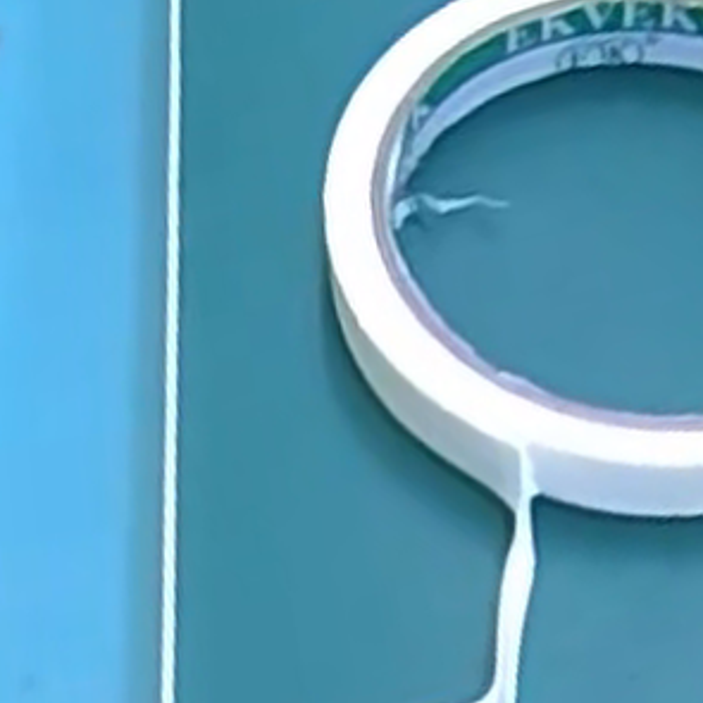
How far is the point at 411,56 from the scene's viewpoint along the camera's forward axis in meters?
0.281

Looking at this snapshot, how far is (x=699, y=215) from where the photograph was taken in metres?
0.294

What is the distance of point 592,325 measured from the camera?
0.948 ft

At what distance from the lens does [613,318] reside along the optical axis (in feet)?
0.951

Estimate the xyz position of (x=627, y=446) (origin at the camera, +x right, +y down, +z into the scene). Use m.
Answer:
(0.036, 0.012, 0.240)

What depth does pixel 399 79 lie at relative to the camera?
0.914 ft

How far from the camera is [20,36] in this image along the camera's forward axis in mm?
1293

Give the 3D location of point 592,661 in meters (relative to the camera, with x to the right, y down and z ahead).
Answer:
(0.032, 0.040, 0.243)

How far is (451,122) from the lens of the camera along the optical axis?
0.291m

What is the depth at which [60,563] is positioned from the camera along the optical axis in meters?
1.032

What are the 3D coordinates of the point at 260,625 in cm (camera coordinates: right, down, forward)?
(-1.3, 4.0, 26.7)

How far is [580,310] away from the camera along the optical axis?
29.0 cm
